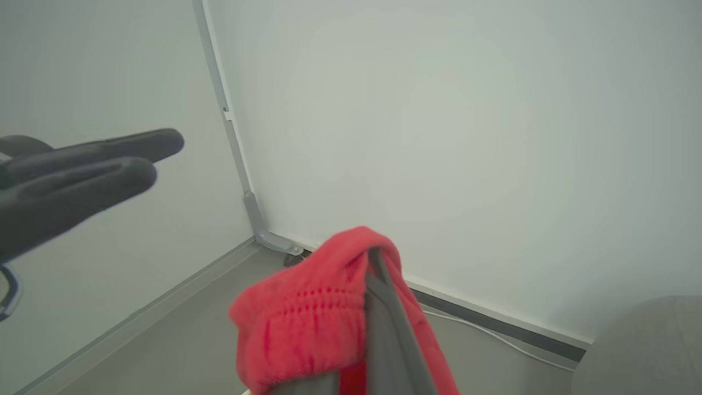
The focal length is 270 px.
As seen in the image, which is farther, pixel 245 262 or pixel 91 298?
pixel 245 262

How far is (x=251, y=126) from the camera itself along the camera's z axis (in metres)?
0.798

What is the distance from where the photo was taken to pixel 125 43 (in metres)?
0.556

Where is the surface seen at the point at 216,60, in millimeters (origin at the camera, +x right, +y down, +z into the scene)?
(-360, -429, 726)

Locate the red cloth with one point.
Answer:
(307, 318)

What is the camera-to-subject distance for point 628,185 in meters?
0.408

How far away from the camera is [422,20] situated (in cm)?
45.1

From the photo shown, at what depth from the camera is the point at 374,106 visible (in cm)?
57.3

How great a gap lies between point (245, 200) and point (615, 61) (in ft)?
3.033

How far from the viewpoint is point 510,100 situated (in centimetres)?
44.0

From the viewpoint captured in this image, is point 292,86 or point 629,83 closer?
point 629,83

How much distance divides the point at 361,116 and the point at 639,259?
585 millimetres

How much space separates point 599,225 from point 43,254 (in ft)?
3.473

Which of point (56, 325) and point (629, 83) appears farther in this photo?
point (56, 325)

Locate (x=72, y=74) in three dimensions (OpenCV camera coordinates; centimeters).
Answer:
(-53.7, -27.7, 49.7)

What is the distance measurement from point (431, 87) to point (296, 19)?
1.074 ft

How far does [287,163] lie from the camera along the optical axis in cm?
79.6

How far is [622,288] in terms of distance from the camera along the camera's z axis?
0.482 metres
